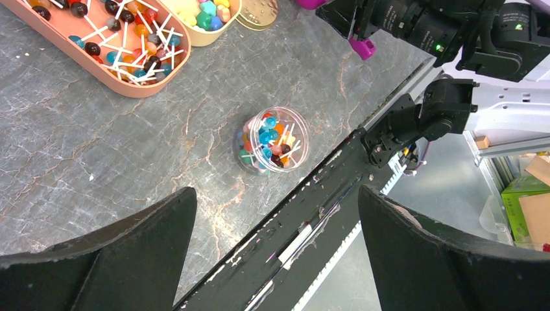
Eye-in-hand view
How big is the gap between the gripper tips and the tan oval tray at 65,25? I need it in inches. Tell me briefly.
11.6 inches.

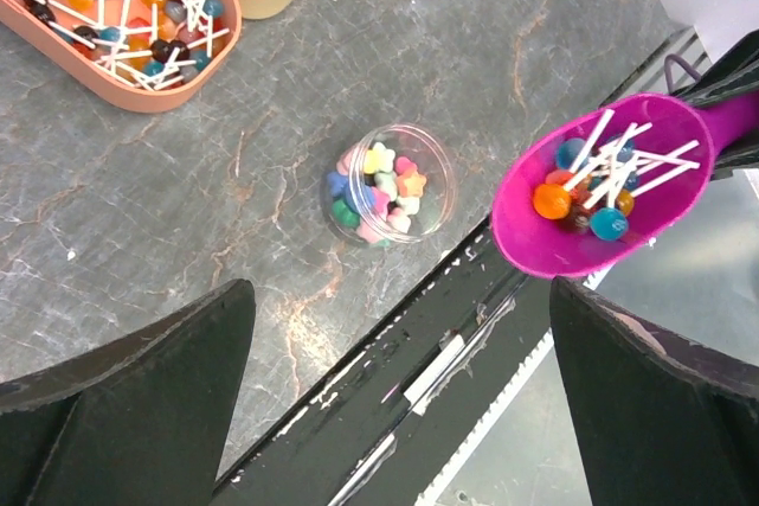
How big is the gap between the gripper tips and the scoop at 550,251? I need it in inches. Tell me briefly.
3.0 inches.

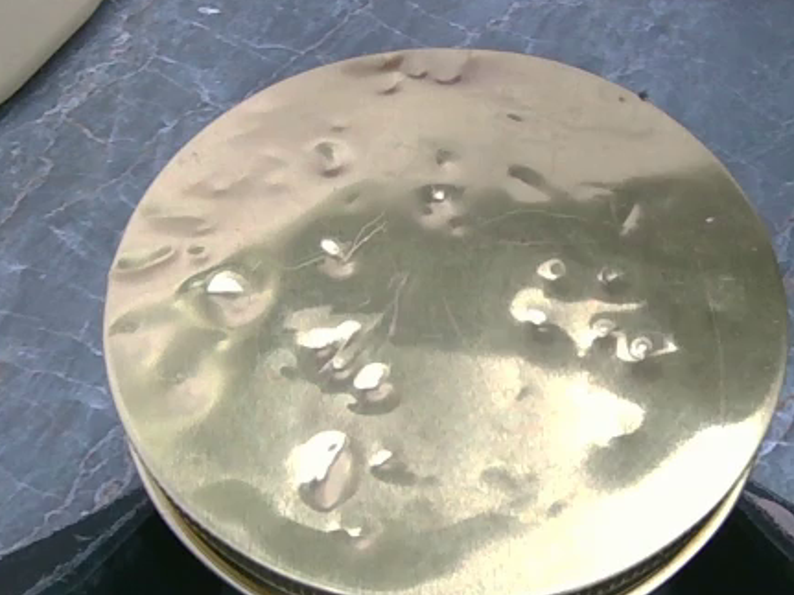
How big is the gap between the gripper tips and the gold lid at 450,321? I need it in inches. Tell me briefly.
2.5 inches.

